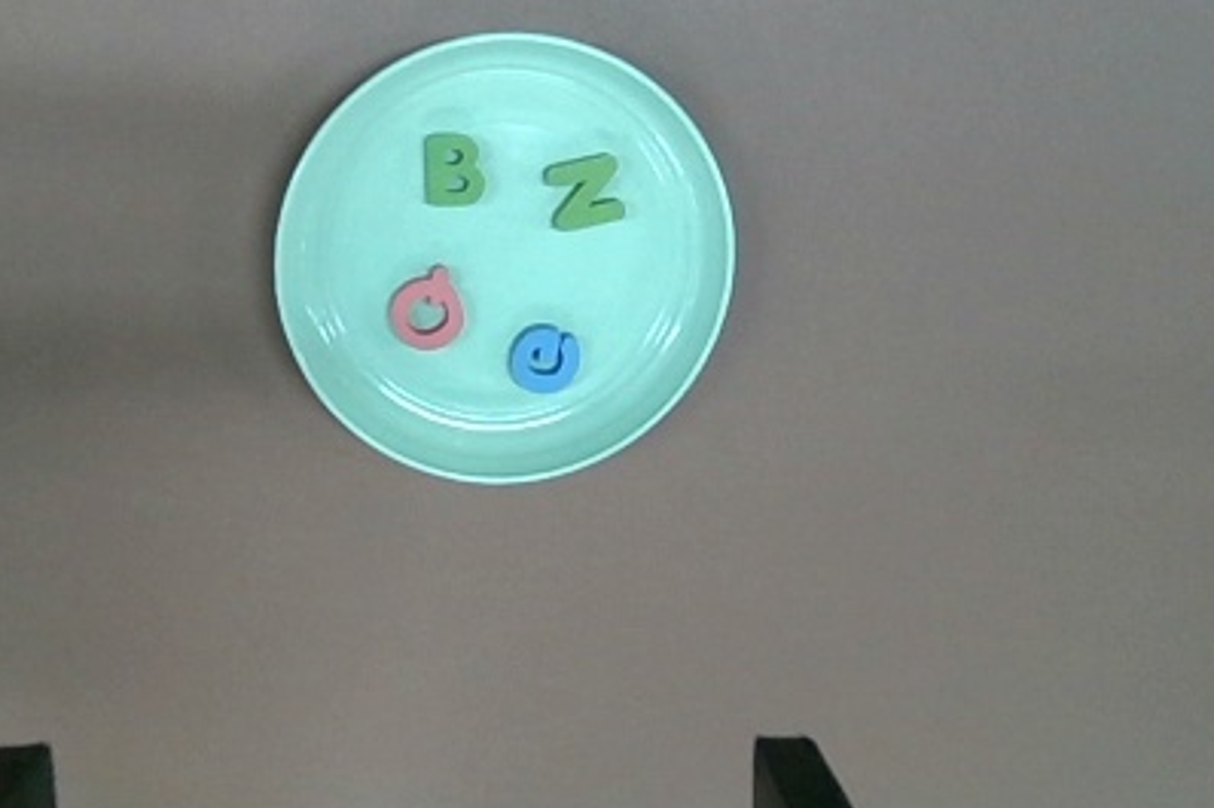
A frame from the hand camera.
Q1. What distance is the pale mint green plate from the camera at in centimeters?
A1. around 53.2 centimetres

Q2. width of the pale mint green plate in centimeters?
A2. around 19.8 centimetres

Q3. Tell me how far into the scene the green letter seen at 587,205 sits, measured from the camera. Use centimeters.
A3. around 52.1 centimetres

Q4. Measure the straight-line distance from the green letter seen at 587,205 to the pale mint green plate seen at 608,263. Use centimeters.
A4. around 2.9 centimetres

